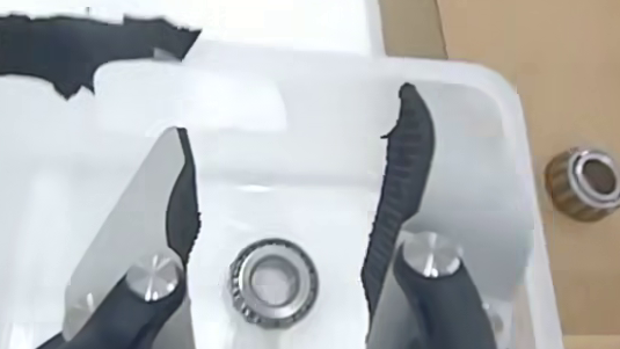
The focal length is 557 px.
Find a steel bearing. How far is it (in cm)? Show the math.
Position in the image: (272, 279)
Edge pixels: (273, 239), (273, 328)
Span in the image = 328 − 239 = 89 px
True span ≈ 3.8 cm
Distance from the camera = focal length × true span / span in the image = 557 × 3.8 / 89 = 23.8 cm
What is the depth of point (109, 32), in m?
0.176
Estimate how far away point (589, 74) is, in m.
0.314
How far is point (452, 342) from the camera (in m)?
0.073
